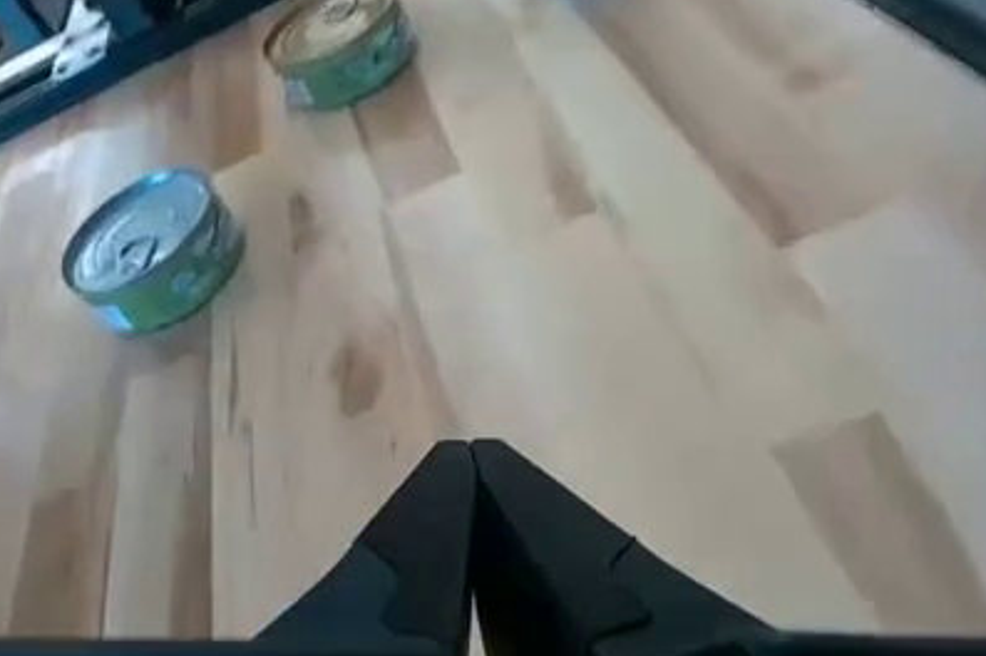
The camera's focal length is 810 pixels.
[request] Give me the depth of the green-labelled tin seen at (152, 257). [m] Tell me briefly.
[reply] The distance from the camera to the green-labelled tin seen at (152, 257) is 0.373m.
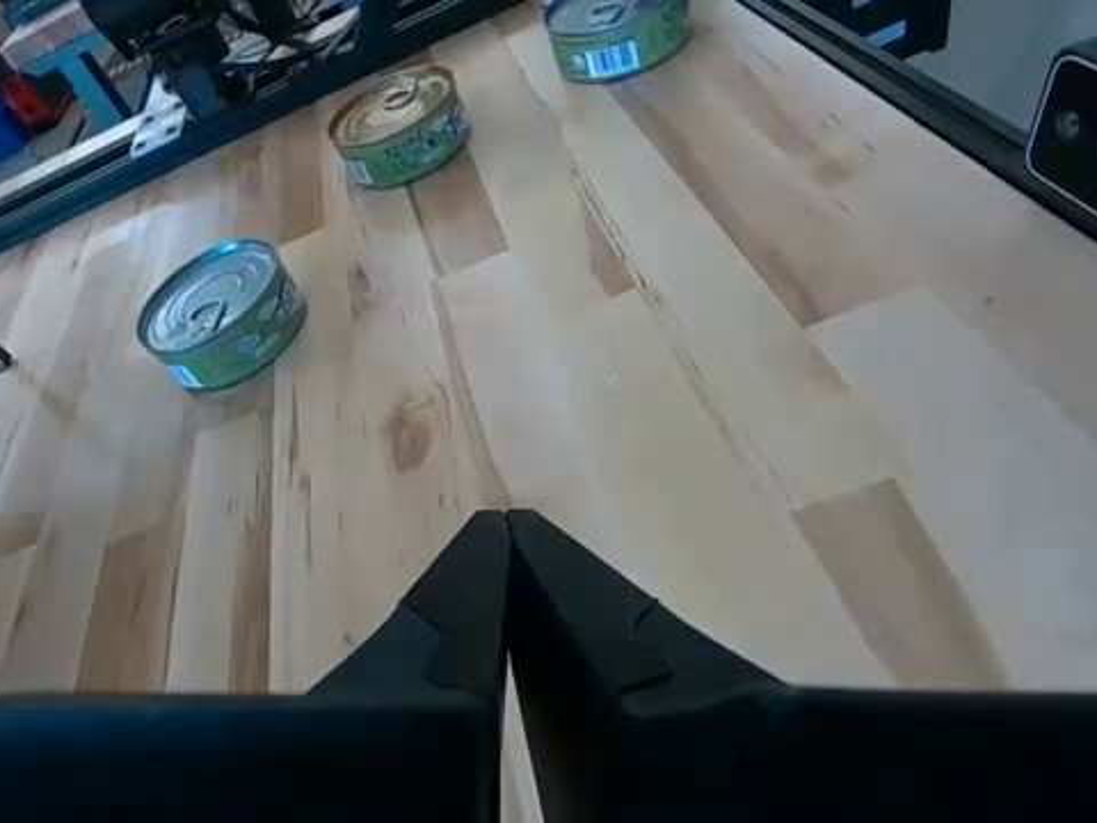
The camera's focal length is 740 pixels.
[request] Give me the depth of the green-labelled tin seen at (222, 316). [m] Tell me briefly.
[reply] The distance from the camera to the green-labelled tin seen at (222, 316) is 0.373m.
